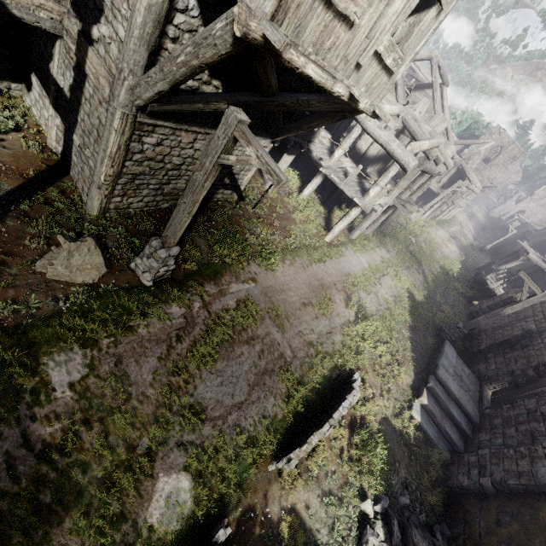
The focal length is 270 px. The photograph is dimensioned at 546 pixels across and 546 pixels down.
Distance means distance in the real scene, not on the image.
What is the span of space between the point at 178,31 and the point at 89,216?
4973mm

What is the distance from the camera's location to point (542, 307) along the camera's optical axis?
49.3 ft

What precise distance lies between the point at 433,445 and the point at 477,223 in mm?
54863

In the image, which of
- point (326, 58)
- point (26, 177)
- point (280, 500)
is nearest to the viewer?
point (326, 58)

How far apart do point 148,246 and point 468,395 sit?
13.8 m

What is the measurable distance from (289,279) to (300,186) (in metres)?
7.06

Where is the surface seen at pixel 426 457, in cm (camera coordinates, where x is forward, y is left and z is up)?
(922, -517, -624)

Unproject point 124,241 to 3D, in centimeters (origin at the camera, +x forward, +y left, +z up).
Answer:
(745, 406, 85)

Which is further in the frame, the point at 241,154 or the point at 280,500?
the point at 241,154

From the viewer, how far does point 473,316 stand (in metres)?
19.3

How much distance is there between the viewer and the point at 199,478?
17.8 feet

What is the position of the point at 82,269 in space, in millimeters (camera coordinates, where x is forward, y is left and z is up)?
(6391, 4463, 90)

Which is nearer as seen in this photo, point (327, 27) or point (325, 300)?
point (327, 27)

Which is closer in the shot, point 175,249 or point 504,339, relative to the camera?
point 175,249

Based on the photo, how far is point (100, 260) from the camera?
21.9 ft

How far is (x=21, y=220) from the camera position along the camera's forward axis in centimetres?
651

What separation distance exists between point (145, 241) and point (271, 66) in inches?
211

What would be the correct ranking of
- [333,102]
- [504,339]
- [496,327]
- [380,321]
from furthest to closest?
[496,327], [504,339], [380,321], [333,102]

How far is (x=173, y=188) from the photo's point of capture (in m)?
8.35

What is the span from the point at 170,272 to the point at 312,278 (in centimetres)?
548

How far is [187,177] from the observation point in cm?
841

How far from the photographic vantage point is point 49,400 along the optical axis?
489 cm

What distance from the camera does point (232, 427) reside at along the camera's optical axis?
6199 millimetres
